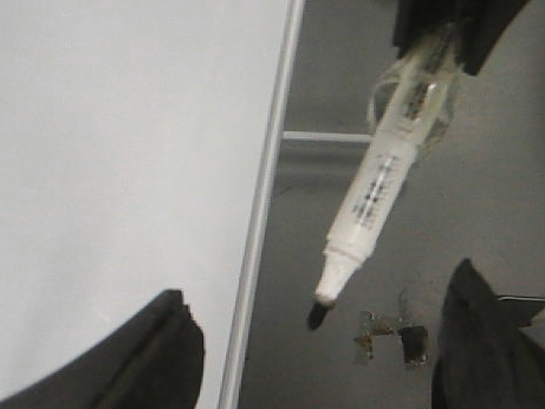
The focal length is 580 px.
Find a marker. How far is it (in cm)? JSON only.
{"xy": [415, 119], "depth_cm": 18.3}
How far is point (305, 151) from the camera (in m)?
1.307
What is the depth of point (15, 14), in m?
0.336
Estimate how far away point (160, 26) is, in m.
0.419
